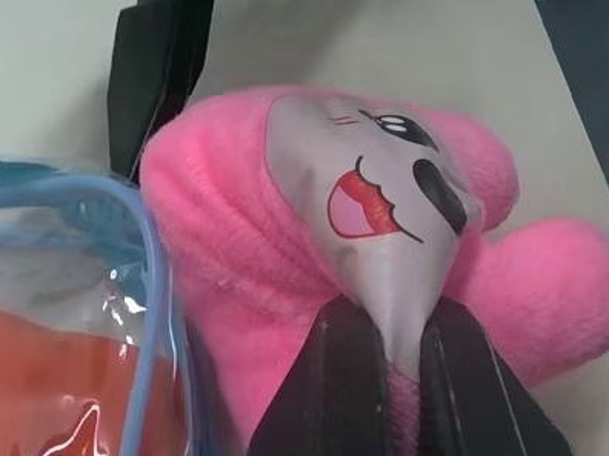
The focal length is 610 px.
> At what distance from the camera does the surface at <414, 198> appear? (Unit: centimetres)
approx. 9.0 centimetres
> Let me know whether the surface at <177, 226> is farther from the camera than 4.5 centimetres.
yes
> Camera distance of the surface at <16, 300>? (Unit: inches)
approx. 6.3 inches
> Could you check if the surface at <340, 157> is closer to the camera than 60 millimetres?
no
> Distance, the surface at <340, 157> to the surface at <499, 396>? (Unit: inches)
approx. 1.8 inches
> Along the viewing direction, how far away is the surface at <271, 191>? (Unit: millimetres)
approx. 103 millimetres
